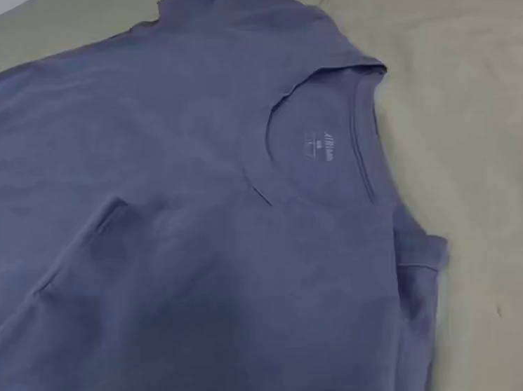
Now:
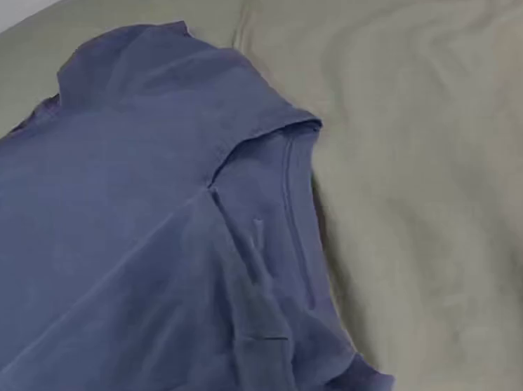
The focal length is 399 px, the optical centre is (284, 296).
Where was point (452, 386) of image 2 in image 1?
[493, 292]
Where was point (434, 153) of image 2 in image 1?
[486, 122]
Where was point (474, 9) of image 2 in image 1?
out of view
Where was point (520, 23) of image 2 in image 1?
out of view
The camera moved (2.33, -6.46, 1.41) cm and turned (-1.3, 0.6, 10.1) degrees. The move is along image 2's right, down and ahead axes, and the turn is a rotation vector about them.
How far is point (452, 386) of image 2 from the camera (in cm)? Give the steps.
In image 1: (493, 292)
Lens distortion: too large to triangulate
Depth by eye ≈ 16.7 cm
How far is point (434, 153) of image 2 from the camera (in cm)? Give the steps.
In image 1: (486, 122)
Lens distortion: too large to triangulate
Depth by eye ≈ 23.2 cm
